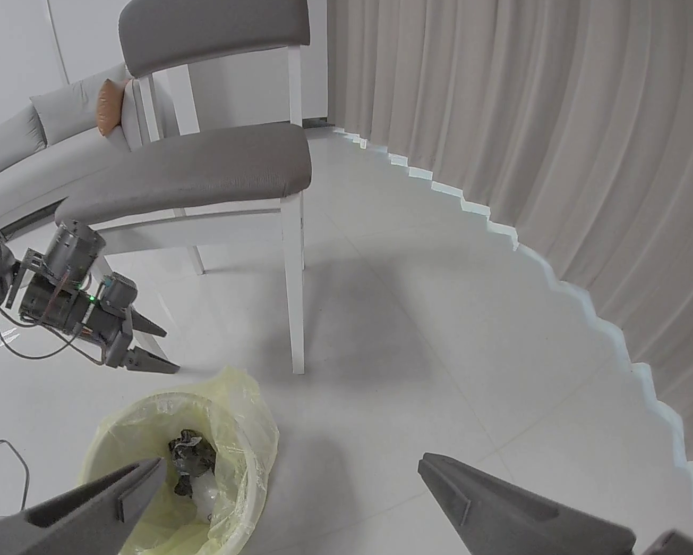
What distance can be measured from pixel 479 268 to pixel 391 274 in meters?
0.341

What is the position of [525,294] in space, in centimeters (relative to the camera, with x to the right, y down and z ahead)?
(61.6, 4.0, 88.9)

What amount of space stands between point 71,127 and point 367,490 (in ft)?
7.917

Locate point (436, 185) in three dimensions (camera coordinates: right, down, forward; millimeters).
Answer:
(492, -500, 1494)

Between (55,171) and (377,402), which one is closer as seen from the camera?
(377,402)

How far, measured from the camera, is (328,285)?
0.823 meters

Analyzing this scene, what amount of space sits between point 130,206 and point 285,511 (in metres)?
0.541

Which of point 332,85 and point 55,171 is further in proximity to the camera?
point 332,85

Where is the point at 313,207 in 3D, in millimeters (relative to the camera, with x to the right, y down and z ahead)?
(-137, -307, 1203)

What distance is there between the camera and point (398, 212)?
47.75 inches

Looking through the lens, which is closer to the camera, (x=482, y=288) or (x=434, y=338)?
(x=434, y=338)

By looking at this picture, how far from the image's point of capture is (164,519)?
248 mm

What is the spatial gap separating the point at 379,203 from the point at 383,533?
46.87 inches

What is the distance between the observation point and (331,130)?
240.4 cm

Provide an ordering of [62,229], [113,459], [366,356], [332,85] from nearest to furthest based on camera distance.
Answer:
[62,229], [113,459], [366,356], [332,85]

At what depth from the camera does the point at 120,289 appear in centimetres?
25.6

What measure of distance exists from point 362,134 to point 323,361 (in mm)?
1882

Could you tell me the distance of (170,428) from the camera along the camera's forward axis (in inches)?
12.15

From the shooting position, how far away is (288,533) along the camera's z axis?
0.342 meters

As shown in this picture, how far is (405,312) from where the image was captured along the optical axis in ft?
2.519

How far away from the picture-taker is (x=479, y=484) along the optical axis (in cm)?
6.3

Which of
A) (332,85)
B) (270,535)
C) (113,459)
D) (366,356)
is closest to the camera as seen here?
(113,459)

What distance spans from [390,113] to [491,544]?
2.010 m
